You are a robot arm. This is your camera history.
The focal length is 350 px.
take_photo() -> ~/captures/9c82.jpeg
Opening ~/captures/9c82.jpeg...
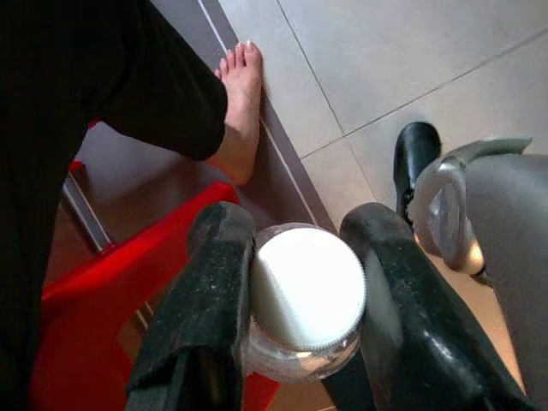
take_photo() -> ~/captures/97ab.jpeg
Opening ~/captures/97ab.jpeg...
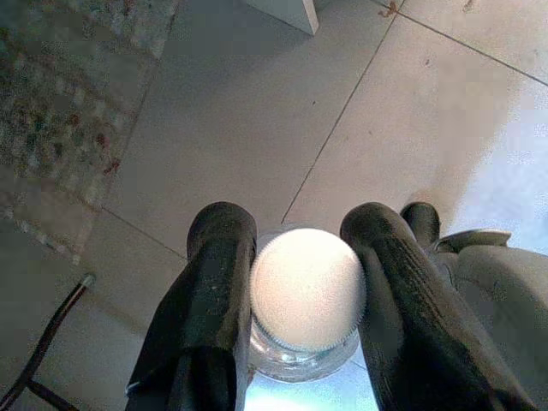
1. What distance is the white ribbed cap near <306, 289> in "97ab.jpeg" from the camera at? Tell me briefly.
Somewhere near 7.9 centimetres.
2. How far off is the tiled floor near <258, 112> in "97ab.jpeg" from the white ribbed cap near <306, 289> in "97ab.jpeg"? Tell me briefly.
approx 60.4 centimetres
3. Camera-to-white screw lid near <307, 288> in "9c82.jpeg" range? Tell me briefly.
Its depth is about 7.4 centimetres.
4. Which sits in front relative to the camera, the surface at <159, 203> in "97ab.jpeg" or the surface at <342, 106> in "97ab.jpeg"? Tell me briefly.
The surface at <342, 106> in "97ab.jpeg" sits closer.
